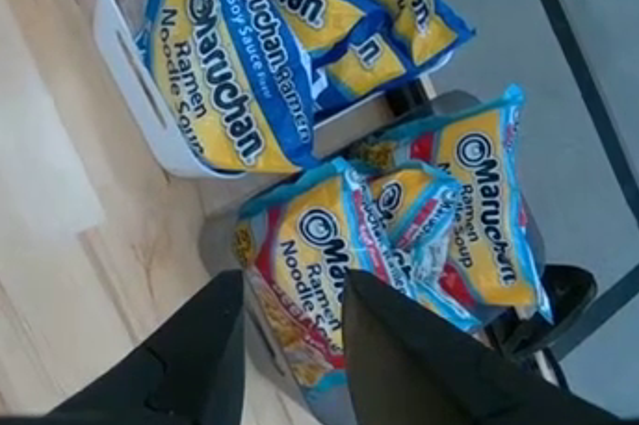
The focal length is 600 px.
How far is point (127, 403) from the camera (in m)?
0.060
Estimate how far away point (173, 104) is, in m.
0.282
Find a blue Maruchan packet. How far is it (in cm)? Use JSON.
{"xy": [225, 60], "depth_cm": 27.3}
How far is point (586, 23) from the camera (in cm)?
173.6
